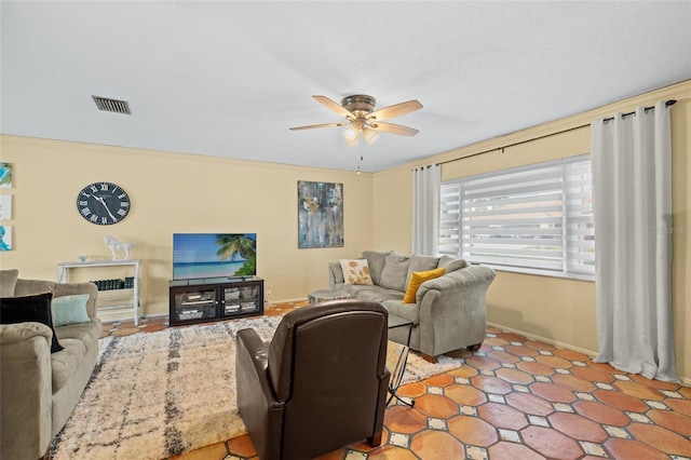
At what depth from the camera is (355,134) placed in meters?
2.83

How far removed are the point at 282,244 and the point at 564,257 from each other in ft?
13.5

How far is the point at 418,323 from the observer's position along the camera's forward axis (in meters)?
3.10

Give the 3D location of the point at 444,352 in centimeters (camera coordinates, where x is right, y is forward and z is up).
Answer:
(97, 307, -120)

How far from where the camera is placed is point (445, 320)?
3.03m

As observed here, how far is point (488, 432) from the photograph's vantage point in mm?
2014

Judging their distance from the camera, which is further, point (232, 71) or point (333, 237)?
point (333, 237)

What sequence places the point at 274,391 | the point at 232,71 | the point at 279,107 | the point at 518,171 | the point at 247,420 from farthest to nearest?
1. the point at 518,171
2. the point at 279,107
3. the point at 232,71
4. the point at 247,420
5. the point at 274,391

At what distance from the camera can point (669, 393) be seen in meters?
2.46

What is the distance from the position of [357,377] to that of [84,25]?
255 centimetres

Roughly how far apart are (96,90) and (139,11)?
132 centimetres

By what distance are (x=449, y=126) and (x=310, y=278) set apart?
3532mm

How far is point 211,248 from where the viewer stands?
15.6 feet

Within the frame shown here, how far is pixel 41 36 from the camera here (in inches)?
75.6

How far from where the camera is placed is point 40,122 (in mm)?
3379

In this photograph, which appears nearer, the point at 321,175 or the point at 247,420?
the point at 247,420

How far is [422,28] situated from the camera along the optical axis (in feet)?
6.14

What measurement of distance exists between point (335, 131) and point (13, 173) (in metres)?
4.03

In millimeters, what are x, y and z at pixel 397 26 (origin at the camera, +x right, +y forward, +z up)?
(309, 1853, 1202)

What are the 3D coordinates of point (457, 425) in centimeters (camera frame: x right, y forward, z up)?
(74, 207, -130)

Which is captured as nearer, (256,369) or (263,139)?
(256,369)

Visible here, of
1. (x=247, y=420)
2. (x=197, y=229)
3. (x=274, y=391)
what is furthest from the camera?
(x=197, y=229)

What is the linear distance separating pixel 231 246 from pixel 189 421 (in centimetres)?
306
